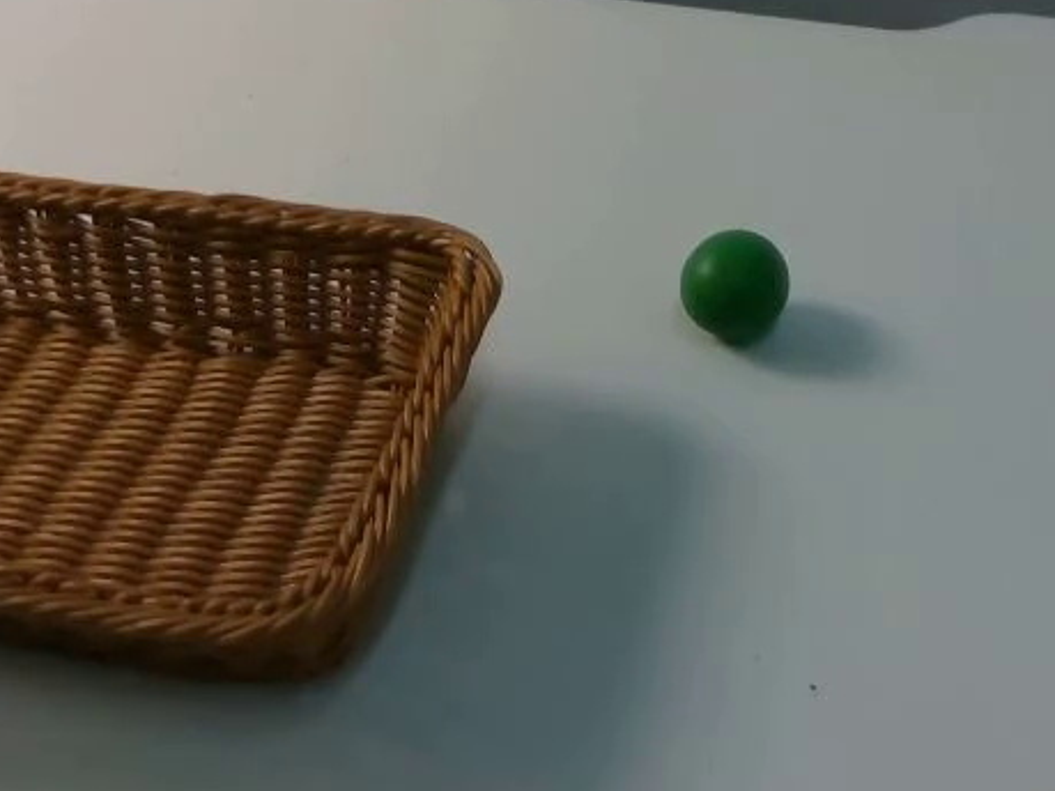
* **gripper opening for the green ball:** 42 mm
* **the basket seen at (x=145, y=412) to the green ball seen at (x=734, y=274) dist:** 235 mm
